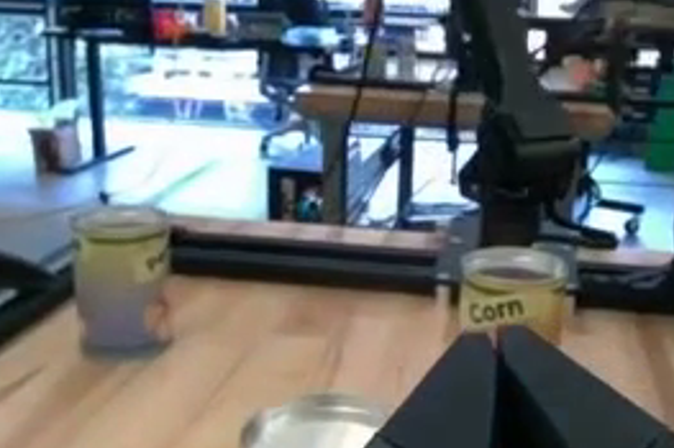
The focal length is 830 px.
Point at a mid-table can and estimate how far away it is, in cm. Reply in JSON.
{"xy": [306, 439], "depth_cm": 31.7}
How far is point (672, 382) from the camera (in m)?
0.59
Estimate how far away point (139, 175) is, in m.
3.98
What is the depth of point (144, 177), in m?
3.93
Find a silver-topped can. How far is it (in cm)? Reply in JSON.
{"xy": [124, 234], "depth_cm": 56.8}
